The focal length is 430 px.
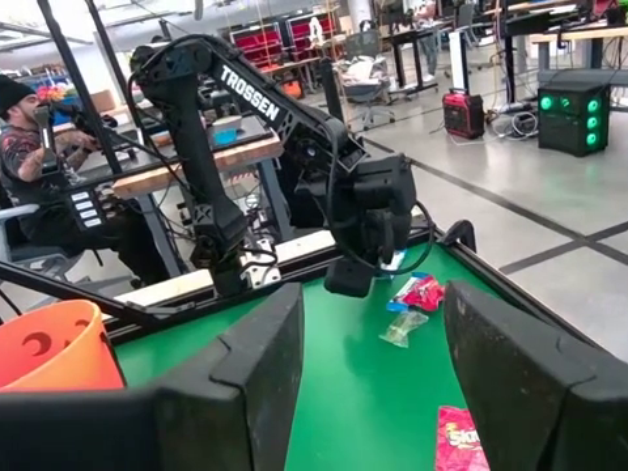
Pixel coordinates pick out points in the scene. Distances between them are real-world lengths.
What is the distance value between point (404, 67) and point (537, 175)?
11.115ft

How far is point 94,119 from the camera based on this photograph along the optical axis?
185.2cm

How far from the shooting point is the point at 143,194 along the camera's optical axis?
189.0cm

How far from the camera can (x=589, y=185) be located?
2595mm

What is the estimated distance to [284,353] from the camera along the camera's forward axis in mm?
84

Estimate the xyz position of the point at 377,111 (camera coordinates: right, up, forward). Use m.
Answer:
(0.850, 1.650, 5.632)

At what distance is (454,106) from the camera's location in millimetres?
3973

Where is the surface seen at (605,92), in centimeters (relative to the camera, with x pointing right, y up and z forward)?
(202.9, 99.8, 284.6)

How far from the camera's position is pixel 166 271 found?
2.297 metres

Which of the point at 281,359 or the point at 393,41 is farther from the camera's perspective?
the point at 393,41

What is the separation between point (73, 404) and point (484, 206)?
2896 mm

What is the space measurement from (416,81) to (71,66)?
479.9 cm

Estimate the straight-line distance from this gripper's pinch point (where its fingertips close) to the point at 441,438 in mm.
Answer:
359

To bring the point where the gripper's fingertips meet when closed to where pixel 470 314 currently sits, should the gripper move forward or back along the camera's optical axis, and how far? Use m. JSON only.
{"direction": "back", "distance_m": 0.023}

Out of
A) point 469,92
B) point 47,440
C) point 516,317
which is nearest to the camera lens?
point 47,440

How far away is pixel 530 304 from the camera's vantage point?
1.716 feet

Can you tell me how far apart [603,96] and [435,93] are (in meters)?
3.029

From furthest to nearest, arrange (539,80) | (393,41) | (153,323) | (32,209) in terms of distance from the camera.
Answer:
(393,41)
(539,80)
(32,209)
(153,323)

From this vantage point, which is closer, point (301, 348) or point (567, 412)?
point (567, 412)

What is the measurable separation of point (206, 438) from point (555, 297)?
201.0 centimetres

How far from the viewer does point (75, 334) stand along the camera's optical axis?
58.7 cm

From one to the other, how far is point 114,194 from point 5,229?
67.9 cm

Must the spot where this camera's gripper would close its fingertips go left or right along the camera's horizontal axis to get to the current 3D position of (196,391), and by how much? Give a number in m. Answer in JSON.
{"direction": "left", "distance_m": 0.031}

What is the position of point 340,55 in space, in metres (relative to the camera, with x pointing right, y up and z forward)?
(0.328, 2.178, 5.114)

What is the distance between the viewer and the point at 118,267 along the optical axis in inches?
114.77

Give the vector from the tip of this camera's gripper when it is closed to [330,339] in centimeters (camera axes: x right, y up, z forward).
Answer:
(0.8, -12.5, 47.6)

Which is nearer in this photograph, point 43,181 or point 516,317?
point 516,317
